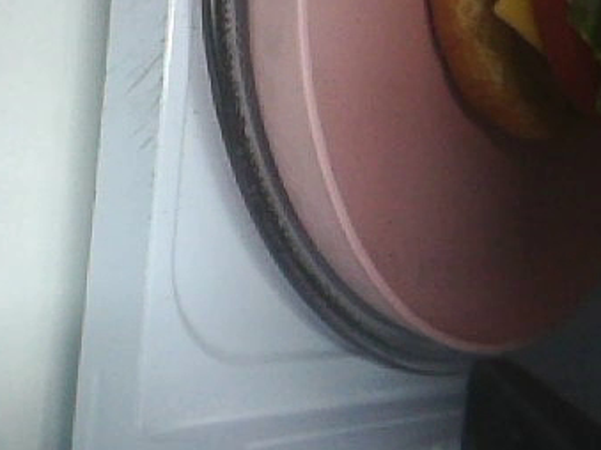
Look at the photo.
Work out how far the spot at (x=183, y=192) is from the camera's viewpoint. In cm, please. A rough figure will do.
Around 24 cm
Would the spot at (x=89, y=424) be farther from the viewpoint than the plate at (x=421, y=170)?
No
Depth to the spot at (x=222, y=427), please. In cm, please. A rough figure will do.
Around 25 cm
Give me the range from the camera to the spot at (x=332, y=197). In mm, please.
Around 223 mm
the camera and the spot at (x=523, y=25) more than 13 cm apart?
Yes
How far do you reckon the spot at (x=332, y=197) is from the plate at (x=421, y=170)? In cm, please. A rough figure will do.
Around 7 cm
